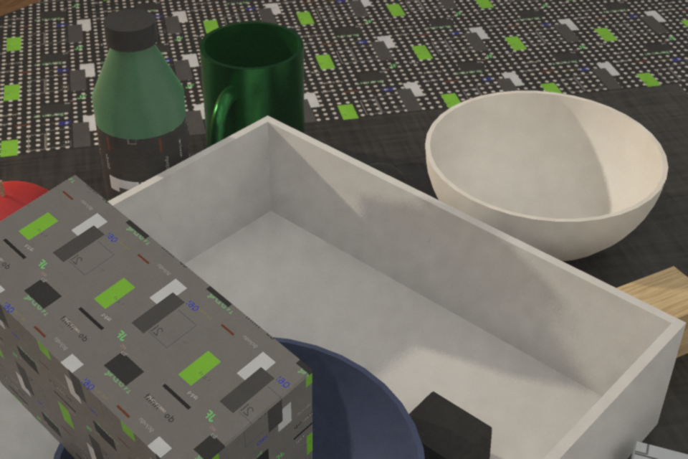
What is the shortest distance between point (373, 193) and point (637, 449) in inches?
8.62

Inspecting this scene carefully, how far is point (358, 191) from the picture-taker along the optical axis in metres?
0.651

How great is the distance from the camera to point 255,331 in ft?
1.343

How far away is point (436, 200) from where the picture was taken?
0.613 metres

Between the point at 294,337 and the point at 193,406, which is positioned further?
the point at 294,337

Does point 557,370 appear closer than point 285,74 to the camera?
Yes

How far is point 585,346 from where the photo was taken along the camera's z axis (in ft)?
1.899

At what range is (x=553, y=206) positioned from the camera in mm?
732

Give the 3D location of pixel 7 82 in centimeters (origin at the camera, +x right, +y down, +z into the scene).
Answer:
(-89.4, -38.9, 276.9)

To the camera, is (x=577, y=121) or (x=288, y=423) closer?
(x=288, y=423)

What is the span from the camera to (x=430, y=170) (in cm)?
67.2

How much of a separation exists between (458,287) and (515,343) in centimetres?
4.7

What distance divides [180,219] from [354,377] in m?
0.186

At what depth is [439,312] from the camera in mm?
643

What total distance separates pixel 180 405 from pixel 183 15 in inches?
111.82

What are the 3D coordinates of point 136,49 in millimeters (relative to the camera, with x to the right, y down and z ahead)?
(-120, -104, 604)

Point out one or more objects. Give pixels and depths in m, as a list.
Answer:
- bowl (547, 169): 0.750 m
- bottle (137, 105): 0.614 m

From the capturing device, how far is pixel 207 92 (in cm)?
72.4
